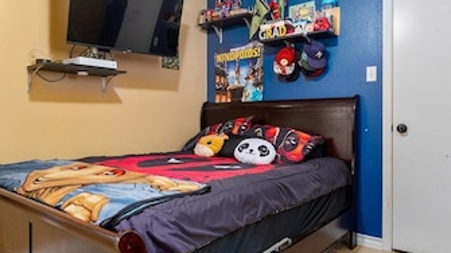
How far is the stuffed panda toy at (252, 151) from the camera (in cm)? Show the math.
Opposite edges: (234, 149), (276, 154)
Actual size ≈ 32.6 cm
Size in the image = √((276 - 234)² + (154 - 149)²) = 42 px
Focal length ≈ 340 px
Distance = focal length · actual size / size in the image = 340 · 32.6 / 42 = 263.9 cm
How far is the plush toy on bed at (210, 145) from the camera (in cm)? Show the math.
Opposite edges: (193, 153), (228, 137)
Actual size ≈ 33.2 cm
Size in the image = √((228 - 193)² + (153 - 137)²) = 38 px
Distance = focal length · actual size / size in the image = 340 · 33.2 / 38 = 297.1 cm
